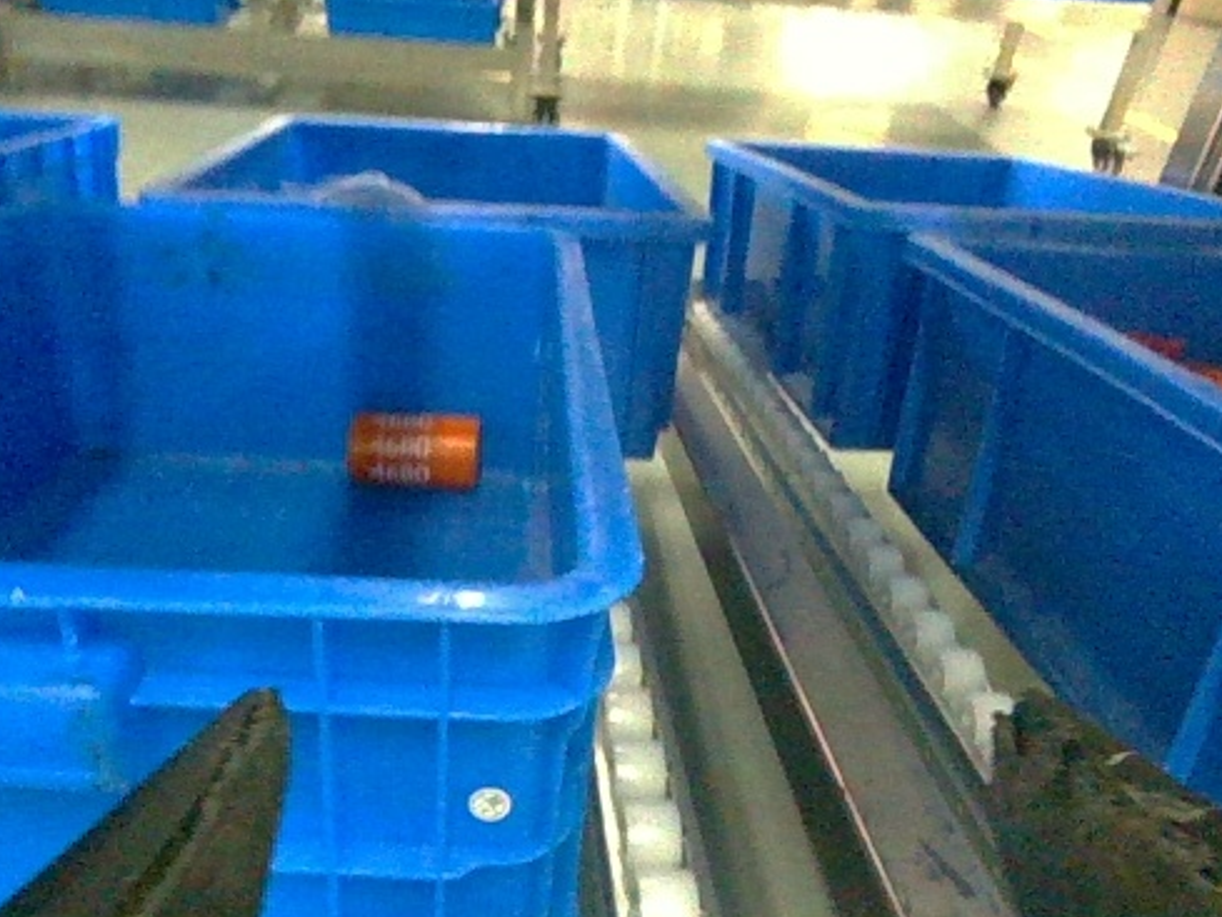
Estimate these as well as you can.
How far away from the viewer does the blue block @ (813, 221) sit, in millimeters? 730 millimeters
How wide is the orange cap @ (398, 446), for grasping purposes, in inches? 1.7 inches
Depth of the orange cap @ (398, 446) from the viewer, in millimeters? 595 millimeters
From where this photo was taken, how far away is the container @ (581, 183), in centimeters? 98.9 centimeters
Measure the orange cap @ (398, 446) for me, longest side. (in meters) 0.078 meters
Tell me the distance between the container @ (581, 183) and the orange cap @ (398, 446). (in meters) 0.502 meters
